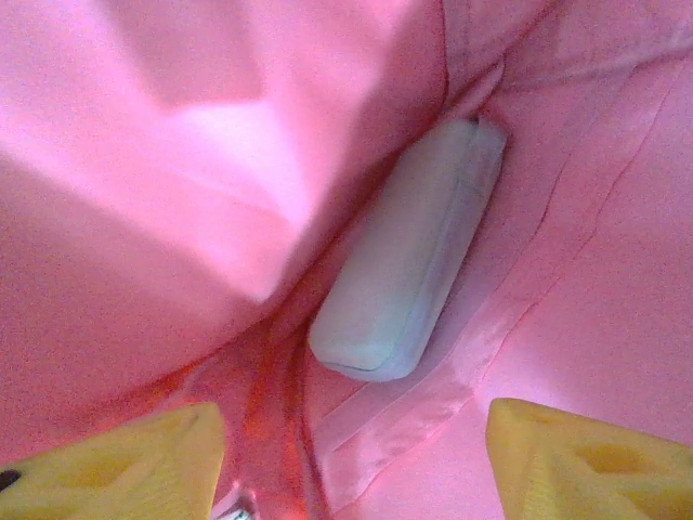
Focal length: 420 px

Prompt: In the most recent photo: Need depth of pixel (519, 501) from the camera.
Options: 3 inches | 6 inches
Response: 3 inches

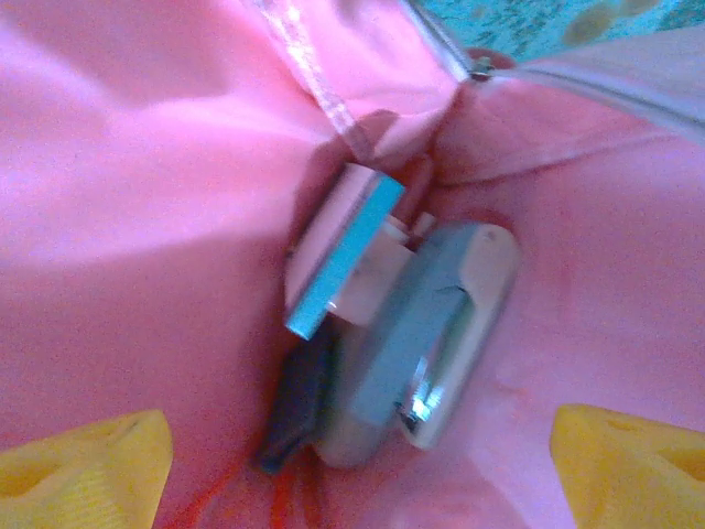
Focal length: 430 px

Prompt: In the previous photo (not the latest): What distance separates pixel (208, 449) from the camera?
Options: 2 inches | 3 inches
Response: 3 inches

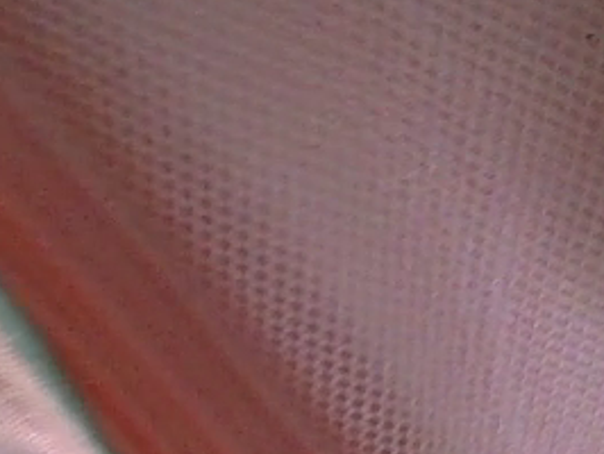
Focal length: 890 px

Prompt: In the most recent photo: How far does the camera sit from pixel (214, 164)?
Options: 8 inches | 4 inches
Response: 4 inches

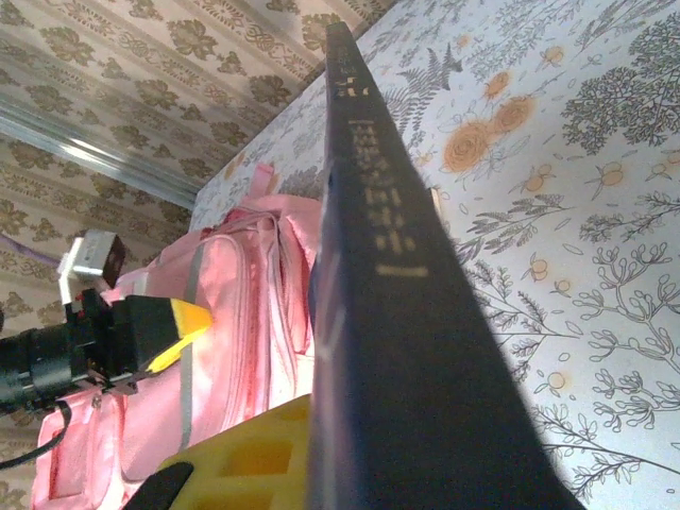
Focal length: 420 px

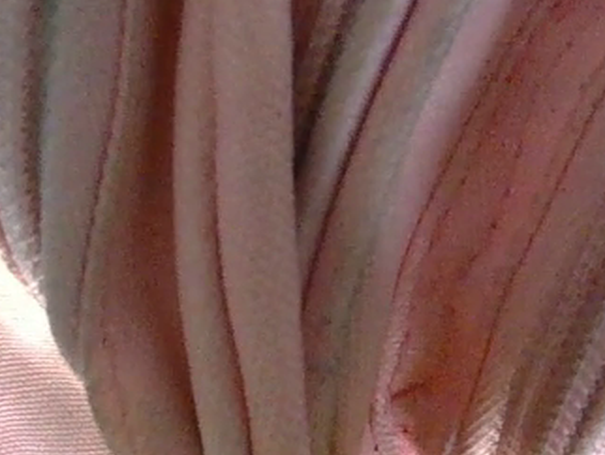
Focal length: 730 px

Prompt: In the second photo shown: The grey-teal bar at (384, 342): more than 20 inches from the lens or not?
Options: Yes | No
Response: No

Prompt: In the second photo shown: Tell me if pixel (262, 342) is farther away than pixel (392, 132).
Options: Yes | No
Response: Yes

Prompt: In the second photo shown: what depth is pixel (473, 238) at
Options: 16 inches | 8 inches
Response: 8 inches

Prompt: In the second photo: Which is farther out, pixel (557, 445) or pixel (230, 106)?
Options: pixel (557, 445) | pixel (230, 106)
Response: pixel (230, 106)

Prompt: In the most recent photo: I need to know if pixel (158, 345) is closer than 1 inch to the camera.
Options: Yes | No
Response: No

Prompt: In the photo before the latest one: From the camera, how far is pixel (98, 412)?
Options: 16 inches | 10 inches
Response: 16 inches

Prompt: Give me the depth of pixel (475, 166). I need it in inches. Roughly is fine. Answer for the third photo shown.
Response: 4 inches

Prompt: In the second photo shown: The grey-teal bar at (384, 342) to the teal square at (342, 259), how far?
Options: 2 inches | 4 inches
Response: 2 inches

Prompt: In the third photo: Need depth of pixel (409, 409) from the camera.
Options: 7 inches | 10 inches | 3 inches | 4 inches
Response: 4 inches

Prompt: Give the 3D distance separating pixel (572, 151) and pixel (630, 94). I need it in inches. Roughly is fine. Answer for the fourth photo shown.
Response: 2 inches

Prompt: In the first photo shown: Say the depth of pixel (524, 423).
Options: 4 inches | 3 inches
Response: 3 inches

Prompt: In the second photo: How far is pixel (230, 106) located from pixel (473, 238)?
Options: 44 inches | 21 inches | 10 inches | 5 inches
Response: 5 inches

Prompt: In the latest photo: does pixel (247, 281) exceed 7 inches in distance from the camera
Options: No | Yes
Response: No

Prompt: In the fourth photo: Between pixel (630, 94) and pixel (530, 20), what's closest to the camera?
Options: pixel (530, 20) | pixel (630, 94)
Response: pixel (630, 94)

